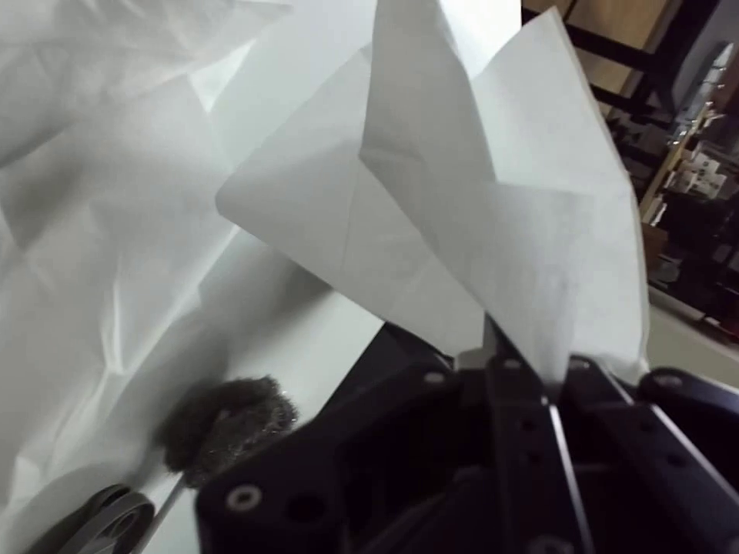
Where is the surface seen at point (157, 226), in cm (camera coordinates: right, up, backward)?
(-10.2, 2.4, -28.2)

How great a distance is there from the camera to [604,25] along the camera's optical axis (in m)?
1.803

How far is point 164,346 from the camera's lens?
0.379m

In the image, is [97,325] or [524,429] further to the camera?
[97,325]

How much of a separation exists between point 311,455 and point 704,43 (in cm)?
147.0

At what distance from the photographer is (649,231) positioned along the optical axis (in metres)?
2.520

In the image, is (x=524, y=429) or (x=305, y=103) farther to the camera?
(x=305, y=103)

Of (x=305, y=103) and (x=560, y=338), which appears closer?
(x=560, y=338)

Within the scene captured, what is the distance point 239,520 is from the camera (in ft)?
0.270

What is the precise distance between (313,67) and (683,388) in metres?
0.299

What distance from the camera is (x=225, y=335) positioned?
42.3 centimetres

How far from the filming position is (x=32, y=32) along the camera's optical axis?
22.4cm

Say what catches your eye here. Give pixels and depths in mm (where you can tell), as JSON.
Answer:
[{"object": "dark fuzzy brush", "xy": [232, 427], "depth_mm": 418}, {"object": "grey looped handle", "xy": [113, 522], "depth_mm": 401}, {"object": "white tissue", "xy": [416, 255]}]

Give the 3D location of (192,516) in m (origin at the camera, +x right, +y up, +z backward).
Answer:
(-0.025, -0.034, -0.082)

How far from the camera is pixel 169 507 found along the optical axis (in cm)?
46.6

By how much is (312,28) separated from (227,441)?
28.4 centimetres

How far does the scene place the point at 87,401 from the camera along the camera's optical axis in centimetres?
27.2
